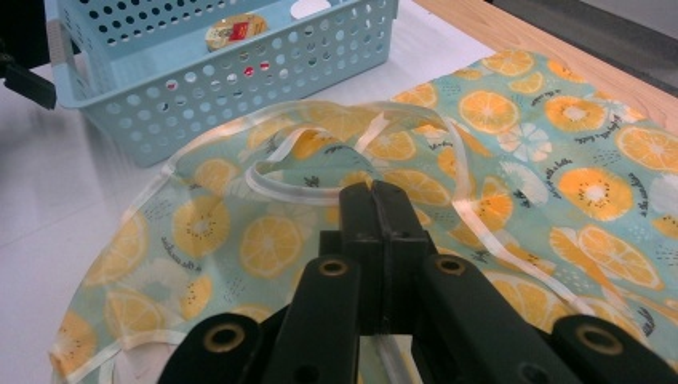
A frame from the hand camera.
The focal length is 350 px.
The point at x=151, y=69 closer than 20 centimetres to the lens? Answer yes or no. No.
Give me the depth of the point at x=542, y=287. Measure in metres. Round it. The camera is 0.21 metres from the point at x=542, y=287.
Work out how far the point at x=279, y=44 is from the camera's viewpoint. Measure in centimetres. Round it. I'd say 28 centimetres.
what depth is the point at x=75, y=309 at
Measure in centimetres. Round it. I'd estimate 22 centimetres.
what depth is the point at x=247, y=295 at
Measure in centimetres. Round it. About 23 centimetres.
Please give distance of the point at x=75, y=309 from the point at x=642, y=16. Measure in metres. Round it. roughly 1.80 metres
